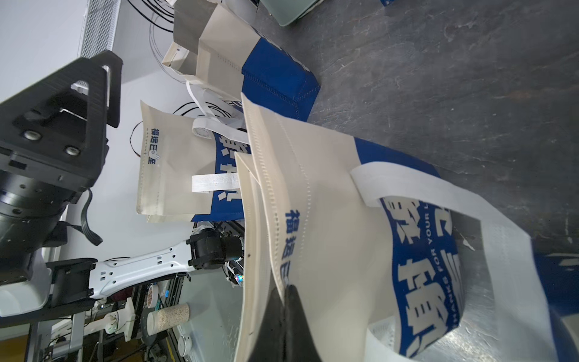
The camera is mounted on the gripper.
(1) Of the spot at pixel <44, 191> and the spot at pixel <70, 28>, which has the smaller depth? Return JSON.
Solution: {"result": "spot at pixel <44, 191>"}
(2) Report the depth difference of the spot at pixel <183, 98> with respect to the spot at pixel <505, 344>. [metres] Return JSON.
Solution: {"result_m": 0.438}
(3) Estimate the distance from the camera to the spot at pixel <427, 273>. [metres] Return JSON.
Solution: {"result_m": 0.200}
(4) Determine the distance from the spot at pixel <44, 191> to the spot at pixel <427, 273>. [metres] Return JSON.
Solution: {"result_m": 0.371}
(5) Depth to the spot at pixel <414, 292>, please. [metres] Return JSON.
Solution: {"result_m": 0.175}
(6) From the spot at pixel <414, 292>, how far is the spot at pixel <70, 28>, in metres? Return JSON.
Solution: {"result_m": 0.815}
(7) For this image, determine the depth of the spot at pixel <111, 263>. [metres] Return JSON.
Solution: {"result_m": 0.430}
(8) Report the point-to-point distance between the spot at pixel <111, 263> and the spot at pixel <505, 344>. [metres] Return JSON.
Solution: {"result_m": 0.660}
